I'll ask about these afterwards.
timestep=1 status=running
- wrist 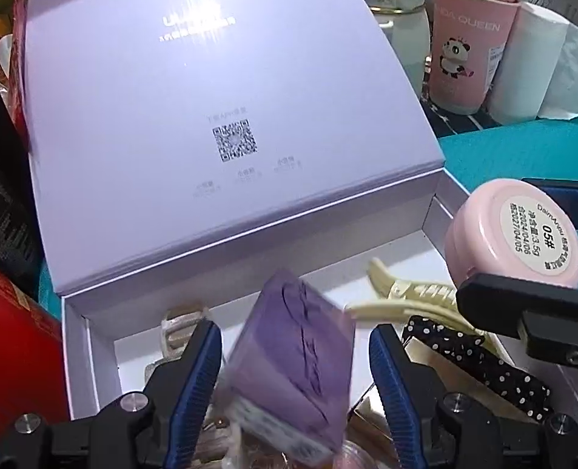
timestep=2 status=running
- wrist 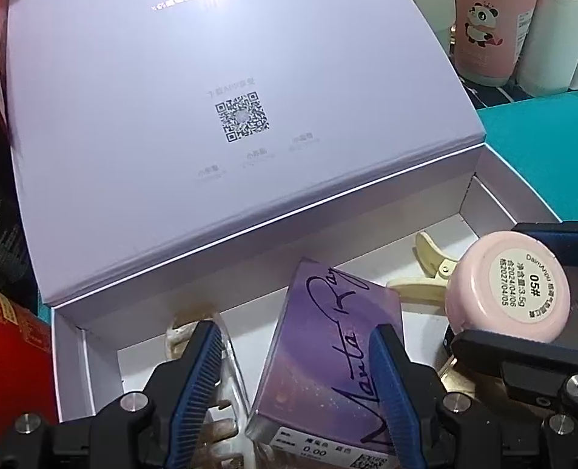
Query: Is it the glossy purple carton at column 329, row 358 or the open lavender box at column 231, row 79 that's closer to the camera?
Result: The glossy purple carton is closest.
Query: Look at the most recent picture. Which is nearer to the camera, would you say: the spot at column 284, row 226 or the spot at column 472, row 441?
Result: The spot at column 472, row 441.
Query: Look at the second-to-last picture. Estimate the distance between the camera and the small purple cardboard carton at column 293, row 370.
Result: 13.0cm from the camera.
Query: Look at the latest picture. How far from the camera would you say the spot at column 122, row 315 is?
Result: Approximately 15.7cm.
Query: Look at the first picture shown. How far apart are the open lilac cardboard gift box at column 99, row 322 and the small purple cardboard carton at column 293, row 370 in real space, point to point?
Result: 11.7cm or so.
